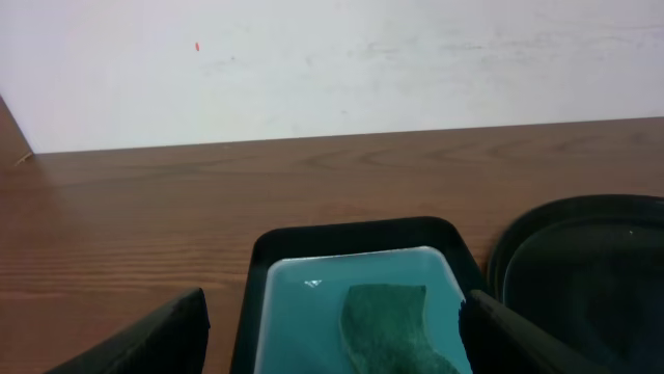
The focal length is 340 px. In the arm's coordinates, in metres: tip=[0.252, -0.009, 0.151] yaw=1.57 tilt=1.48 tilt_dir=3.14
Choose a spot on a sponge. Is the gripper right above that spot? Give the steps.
Sponge: at (389, 322)
Spot straight below the gripper: below the image
Offset right in the image: about 0.035 m
Offset up in the image: about 0.092 m
Image right, in the arm's axes = (cos(yaw), sin(yaw)) = (cos(1.57), sin(1.57)) = (0.001, 1.000)
Image up, in the arm's axes = (-sin(yaw), cos(yaw)) = (-1.000, 0.001)
Move = offset right * image right + offset up * image up = 0.035 * (0.001, 1.000) + 0.092 * (-1.000, 0.001) = (-0.092, 0.035) m
Goal = tip + move = (0.252, -0.009) + (-0.092, 0.035) = (0.160, 0.026) m
Distance to move = sqrt((-0.092)^2 + 0.035^2) = 0.098 m
Lined up (within 0.02 m)? 0.098 >= 0.02, so no
